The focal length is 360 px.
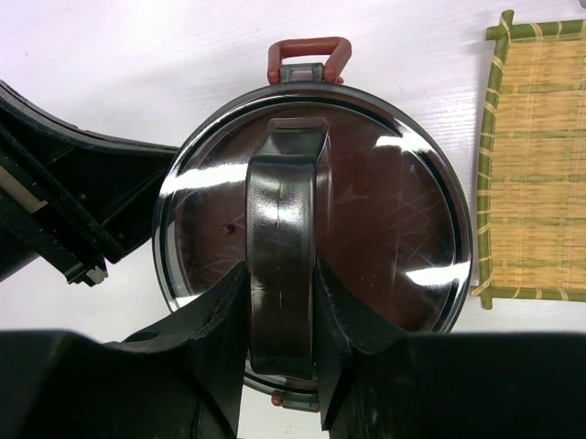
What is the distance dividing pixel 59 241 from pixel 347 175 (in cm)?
13.7

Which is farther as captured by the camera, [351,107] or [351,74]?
[351,74]

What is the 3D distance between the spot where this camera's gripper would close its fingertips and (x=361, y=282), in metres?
0.036

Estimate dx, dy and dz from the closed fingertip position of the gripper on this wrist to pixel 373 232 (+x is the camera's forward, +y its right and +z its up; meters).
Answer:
(0.005, 0.038, 0.015)

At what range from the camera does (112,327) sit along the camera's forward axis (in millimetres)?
423

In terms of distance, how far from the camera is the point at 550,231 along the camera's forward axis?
285 mm

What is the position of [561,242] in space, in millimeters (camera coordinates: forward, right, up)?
(284, 212, -16)

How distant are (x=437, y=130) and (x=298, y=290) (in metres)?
0.238

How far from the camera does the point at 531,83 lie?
0.271 m

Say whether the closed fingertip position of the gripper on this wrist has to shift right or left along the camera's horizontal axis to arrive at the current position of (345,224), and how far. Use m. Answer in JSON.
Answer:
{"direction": "right", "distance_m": 0.027}

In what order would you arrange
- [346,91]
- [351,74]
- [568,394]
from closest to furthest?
[568,394] → [346,91] → [351,74]

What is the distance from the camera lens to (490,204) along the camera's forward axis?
291 mm

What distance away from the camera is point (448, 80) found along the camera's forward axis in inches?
11.54

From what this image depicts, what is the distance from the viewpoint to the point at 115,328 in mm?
422

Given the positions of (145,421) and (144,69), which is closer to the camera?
(145,421)

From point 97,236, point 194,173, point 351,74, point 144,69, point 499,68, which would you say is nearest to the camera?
point 194,173

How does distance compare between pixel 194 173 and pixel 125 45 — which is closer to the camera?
pixel 194 173

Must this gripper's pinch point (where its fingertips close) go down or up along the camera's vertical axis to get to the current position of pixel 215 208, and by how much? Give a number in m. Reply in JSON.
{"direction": "up", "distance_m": 0.026}

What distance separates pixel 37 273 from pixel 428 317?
0.472m

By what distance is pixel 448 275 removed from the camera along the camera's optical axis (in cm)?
14.8

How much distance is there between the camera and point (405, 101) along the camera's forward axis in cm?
30.4

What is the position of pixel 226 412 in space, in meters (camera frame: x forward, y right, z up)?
(0.085, -0.016, -0.045)

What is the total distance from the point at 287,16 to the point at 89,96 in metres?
0.227

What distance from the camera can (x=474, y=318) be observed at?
1.037 ft

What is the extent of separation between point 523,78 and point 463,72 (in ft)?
0.140

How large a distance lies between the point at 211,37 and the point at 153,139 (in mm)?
116

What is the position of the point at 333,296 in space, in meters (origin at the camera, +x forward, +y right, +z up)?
(0.102, 0.011, -0.021)
